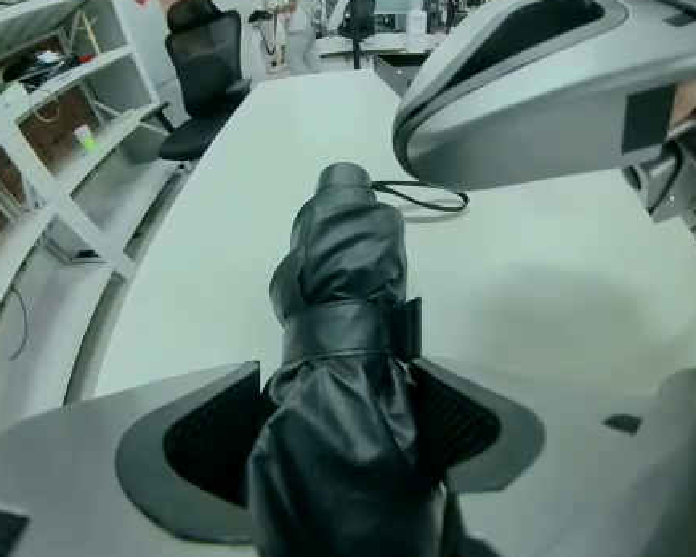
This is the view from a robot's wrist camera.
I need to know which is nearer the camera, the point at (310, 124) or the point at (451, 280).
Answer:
the point at (451, 280)
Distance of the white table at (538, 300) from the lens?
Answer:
approximately 13.7 cm
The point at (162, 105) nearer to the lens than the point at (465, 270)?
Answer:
no
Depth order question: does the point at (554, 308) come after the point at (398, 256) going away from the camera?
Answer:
yes
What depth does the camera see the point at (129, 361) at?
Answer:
approximately 12.9 cm
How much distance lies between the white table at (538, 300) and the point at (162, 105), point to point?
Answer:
approximately 167.8 cm
